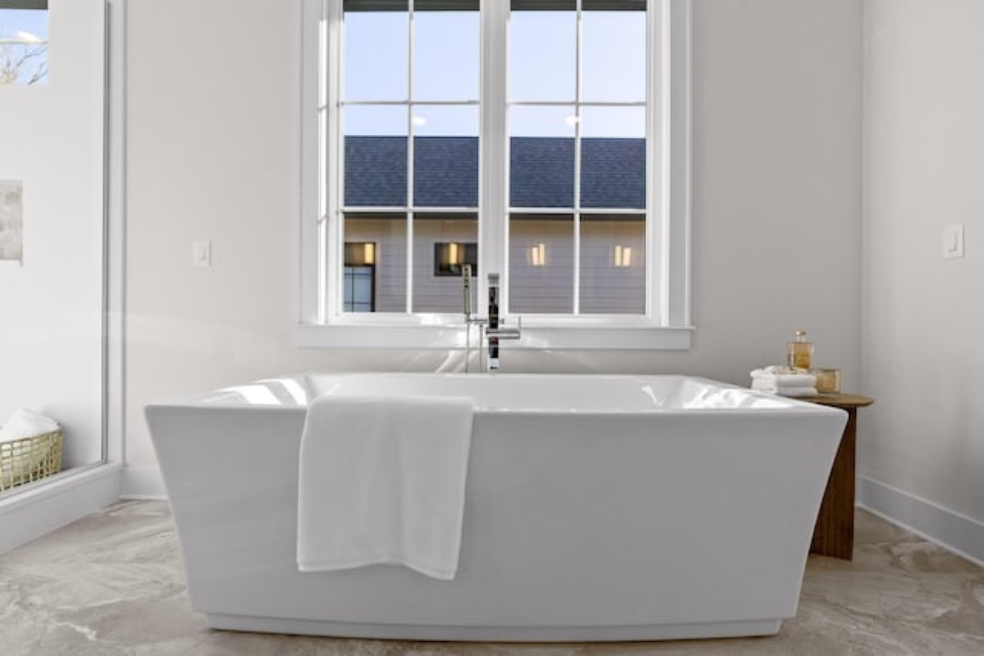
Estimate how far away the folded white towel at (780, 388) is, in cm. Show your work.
Edge pixels: (751, 383), (817, 391)
Actual span: about 22.0 cm
Span in the image = sqrt((817 - 751)^2 + (391 - 383)^2) = 66 px
Focal length: about 640 px
Depth = focal length * actual span / span in the image = 640 * 22.0 / 66 = 213.3 cm
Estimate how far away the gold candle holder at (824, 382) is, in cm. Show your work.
Edge pixels: (812, 373), (840, 373)
Actual span: about 9.8 cm
Span in the image = 840 - 812 = 28 px
Depth = focal length * actual span / span in the image = 640 * 9.8 / 28 = 224.0 cm
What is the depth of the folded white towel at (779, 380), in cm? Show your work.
Edge pixels: (752, 381), (816, 380)
Actual span: about 21.3 cm
Span in the image = sqrt((816 - 752)^2 + (381 - 380)^2) = 64 px
Depth = focal length * actual span / span in the image = 640 * 21.3 / 64 = 213.0 cm
